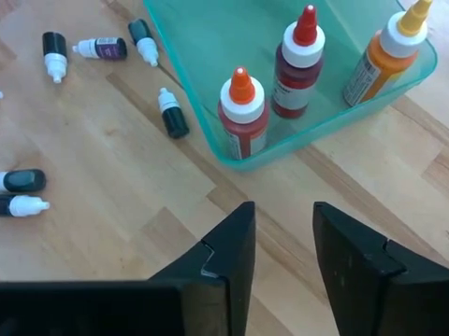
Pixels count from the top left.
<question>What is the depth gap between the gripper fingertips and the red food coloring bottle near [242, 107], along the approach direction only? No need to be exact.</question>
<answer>9 centimetres.</answer>
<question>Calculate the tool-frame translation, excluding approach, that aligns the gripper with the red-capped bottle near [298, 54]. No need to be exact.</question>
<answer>The in-plane displacement from the gripper axis to the red-capped bottle near [298, 54] amounts to 1 centimetre to the right and 5 centimetres up.</answer>
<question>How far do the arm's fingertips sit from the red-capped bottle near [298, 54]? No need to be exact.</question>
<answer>Close to 13 centimetres.</answer>
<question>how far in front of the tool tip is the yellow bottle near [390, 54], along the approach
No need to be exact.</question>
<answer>Roughly 13 centimetres ahead of the tips.</answer>
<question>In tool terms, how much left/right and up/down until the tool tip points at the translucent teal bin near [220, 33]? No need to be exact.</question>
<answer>5 centimetres to the left and 7 centimetres up, roughly.</answer>
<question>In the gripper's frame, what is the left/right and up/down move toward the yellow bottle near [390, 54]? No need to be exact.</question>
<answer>In the tool frame, pointing the fingers straight at the yellow bottle near [390, 54] calls for a shift of 8 centimetres to the right and 5 centimetres up.</answer>
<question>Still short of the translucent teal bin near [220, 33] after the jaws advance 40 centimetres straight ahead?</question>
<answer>No.</answer>
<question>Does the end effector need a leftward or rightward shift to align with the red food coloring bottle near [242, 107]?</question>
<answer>Left, judging by the image.</answer>
